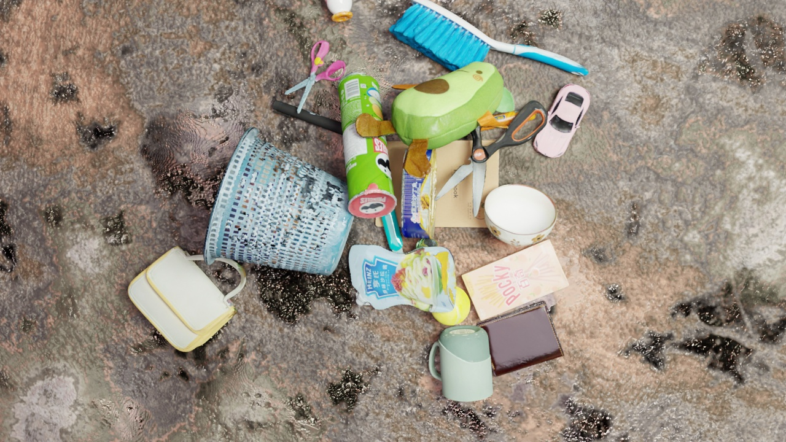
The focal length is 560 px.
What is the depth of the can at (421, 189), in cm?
91.4
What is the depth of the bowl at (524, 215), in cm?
90.2
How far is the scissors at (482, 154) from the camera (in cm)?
89.7
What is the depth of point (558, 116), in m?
0.890
